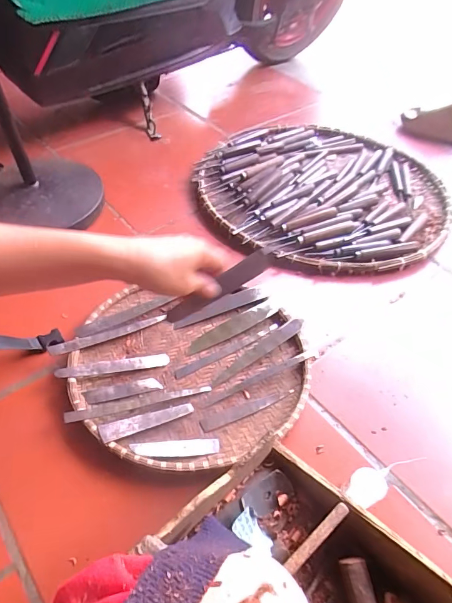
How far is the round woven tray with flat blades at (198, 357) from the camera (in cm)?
58.4
